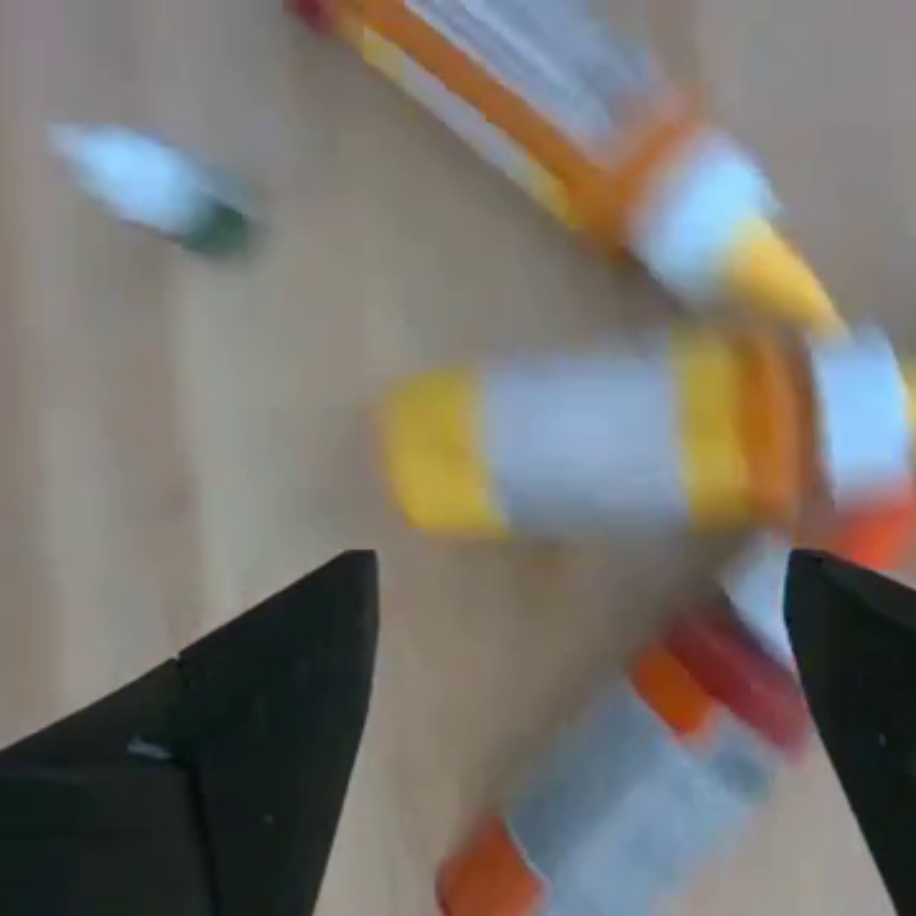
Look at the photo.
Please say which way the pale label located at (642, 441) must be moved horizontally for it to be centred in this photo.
left
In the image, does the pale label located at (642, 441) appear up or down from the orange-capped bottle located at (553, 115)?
down
